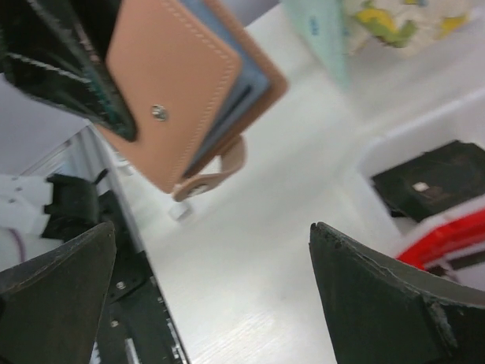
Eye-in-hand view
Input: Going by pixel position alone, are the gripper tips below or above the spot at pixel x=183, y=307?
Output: above
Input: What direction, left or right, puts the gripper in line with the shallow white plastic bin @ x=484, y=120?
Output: right
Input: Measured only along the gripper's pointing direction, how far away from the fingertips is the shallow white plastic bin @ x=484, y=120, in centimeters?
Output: 21.7 cm
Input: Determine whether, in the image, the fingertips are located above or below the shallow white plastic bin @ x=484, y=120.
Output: below
